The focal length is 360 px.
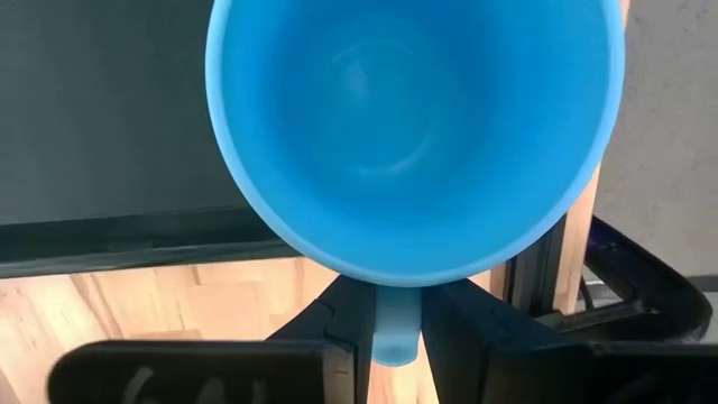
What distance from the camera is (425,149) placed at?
0.131 m

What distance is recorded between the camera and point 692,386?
1.43 inches

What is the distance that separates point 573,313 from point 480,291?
0.153 m

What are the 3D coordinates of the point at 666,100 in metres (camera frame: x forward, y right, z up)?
(0.917, 0.781, 0.265)

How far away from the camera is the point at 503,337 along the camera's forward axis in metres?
0.060

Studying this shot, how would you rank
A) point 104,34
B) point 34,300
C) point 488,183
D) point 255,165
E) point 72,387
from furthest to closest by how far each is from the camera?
point 34,300
point 104,34
point 488,183
point 255,165
point 72,387

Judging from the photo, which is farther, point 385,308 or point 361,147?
point 361,147

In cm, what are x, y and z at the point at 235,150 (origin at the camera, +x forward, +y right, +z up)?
(6.4, -2.2, 0.9)

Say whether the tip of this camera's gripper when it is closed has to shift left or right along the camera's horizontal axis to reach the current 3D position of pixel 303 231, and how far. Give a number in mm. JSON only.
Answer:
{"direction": "left", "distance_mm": 22}

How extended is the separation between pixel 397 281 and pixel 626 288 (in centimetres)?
19.8

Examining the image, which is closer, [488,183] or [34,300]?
[488,183]

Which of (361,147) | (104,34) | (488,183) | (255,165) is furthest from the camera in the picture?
(104,34)

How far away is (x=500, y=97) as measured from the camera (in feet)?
0.339

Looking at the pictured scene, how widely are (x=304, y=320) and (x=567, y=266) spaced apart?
175 mm

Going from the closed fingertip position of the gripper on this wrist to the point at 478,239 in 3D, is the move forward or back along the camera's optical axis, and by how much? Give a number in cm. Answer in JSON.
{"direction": "back", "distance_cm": 2.8}

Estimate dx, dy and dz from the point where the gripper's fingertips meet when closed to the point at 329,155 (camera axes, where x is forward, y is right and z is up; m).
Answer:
(0.019, -0.021, 0.036)

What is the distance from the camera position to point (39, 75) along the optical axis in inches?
6.32

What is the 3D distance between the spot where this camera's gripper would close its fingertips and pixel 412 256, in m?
0.028

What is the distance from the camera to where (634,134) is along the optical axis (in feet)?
3.112

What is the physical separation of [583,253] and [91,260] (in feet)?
0.810

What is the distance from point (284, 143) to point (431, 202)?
0.152 ft

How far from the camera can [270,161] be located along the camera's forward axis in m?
0.085

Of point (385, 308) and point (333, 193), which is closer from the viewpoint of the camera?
point (385, 308)

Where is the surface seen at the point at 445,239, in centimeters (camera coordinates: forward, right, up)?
(8.7, 2.1, -0.8)

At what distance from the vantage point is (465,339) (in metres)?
0.068

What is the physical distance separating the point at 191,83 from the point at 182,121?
0.018 metres

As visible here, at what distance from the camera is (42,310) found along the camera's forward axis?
21.0cm
